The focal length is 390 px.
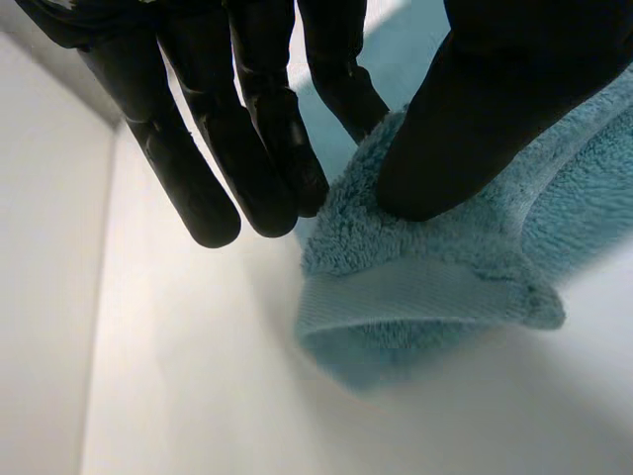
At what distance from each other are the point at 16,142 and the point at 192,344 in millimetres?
327

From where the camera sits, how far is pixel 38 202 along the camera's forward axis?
38.8cm

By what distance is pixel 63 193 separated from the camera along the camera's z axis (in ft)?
1.404

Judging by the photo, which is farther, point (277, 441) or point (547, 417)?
point (277, 441)

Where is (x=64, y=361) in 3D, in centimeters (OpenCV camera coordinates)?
(-20.9, 10.0, 31.8)

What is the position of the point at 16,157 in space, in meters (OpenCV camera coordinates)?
(-0.312, -0.086, 0.399)

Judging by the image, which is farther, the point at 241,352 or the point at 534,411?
the point at 241,352

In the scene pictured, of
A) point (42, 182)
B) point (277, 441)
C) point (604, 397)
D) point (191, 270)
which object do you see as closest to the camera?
point (604, 397)

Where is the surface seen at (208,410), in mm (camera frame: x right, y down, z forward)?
(-67, 105, 238)

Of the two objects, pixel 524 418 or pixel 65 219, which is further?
pixel 65 219

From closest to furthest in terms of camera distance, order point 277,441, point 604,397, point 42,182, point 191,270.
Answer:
point 604,397 → point 277,441 → point 191,270 → point 42,182

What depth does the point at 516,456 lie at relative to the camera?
152 millimetres

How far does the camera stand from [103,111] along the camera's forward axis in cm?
63.4

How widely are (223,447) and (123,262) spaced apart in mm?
221

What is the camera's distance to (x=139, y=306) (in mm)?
323

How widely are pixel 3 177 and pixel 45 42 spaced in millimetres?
312

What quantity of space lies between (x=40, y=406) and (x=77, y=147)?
13.74 inches

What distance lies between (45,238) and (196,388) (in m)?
0.237

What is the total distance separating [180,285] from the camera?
30.9 cm

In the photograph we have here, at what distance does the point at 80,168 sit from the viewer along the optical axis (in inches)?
19.10

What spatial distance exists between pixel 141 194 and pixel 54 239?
9.6 cm

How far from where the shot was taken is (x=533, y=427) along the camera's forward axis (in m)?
0.154

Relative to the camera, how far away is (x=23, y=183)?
15.22 inches
